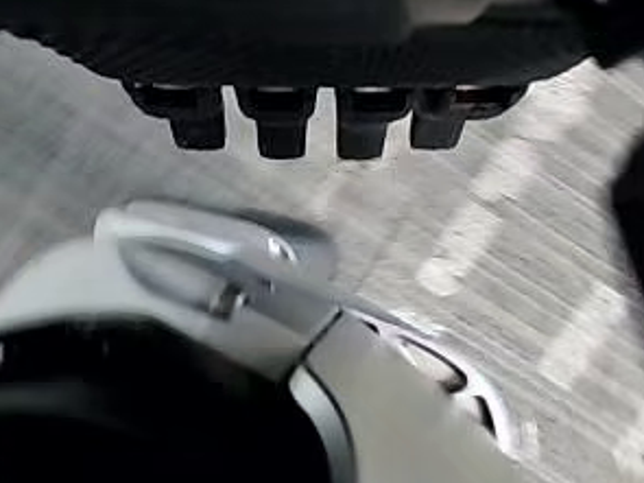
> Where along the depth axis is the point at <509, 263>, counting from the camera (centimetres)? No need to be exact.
Approximately 62 centimetres
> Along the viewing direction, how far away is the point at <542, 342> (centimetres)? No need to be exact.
Approximately 64 centimetres
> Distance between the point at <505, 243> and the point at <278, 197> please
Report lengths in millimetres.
Approximately 221 millimetres
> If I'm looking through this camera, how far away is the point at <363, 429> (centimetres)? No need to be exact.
Approximately 9 centimetres
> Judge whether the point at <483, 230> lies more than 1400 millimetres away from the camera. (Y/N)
N
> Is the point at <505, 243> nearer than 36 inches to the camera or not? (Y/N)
Y
